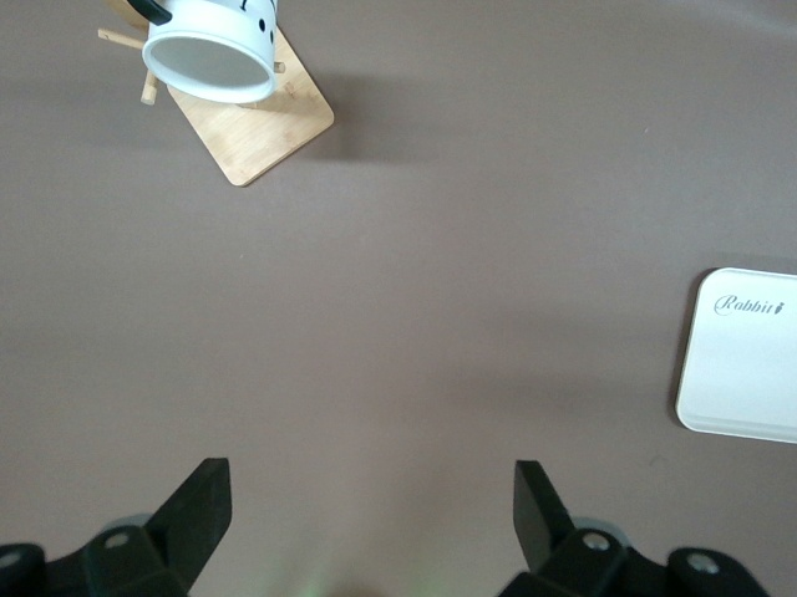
- remaining stroke from the jaw tips to the mug at 194,55: 219 millimeters
- the mug at 194,55 left or right of hand: Left
